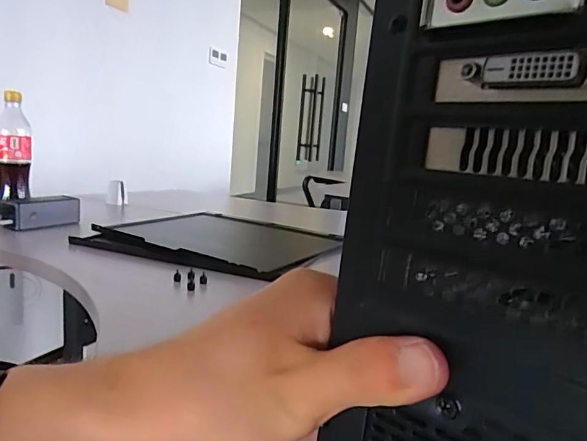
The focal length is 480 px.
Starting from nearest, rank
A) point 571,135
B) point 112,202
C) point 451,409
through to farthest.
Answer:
point 571,135
point 451,409
point 112,202

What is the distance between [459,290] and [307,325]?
5.7 centimetres

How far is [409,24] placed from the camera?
0.15 m

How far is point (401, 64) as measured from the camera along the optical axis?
15.7cm

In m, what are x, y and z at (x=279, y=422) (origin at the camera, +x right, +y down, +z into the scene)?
(-0.005, 0.069, 0.164)

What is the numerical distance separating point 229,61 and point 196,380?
262.6cm

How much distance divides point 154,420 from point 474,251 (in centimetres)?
11.9

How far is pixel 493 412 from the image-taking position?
5.49 inches

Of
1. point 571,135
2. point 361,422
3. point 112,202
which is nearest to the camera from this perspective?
point 571,135

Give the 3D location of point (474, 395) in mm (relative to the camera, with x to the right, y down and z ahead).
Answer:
(53, 51, 142)

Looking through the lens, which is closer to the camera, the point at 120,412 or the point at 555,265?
the point at 555,265

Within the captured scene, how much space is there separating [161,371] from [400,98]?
0.13 metres

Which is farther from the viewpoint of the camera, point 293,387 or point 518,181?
point 293,387

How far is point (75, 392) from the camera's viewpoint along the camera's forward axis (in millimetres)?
174

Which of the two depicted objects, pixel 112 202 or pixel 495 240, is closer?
pixel 495 240

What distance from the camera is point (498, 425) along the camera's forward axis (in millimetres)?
139

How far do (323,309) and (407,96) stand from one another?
0.267ft

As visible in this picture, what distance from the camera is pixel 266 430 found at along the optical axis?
163mm

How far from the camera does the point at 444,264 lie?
0.485 feet

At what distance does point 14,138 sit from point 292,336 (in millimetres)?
912

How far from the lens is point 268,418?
163mm

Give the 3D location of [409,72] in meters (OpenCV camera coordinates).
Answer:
(0.037, -0.047, 0.155)

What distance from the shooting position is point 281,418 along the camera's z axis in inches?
6.46
